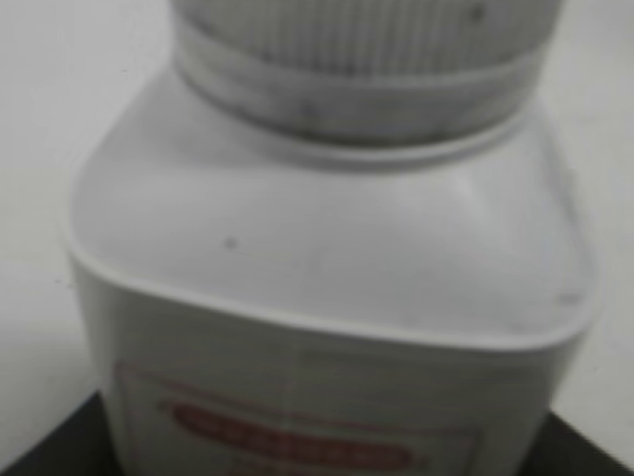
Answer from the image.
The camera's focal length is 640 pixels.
1. Would you say the spot at (582, 105) lies more than 73 centimetres from where the camera is?
No.
2. How far is the spot at (576, 118) located from the spot at (83, 3) (cm)? Round it.
26 centimetres.
3. How far from the camera would you say the spot at (40, 218) is (cm)? Round it.
21 centimetres.
4. Give me the range from the camera to the spot at (70, 262). Use cm. Round it.
19 centimetres.
5. Tell me the distance from the camera to the spot at (46, 34). Use cm. Round it.
31 centimetres.
6. Find the depth of the spot at (83, 3). Use cm. Round it.
34 centimetres.
7. Which has more distance from the camera: the spot at (524, 289) or the spot at (576, 118)?
The spot at (576, 118).
8. how far apart the spot at (46, 34) and the spot at (70, 262)
Use cm. Round it.
17 centimetres.
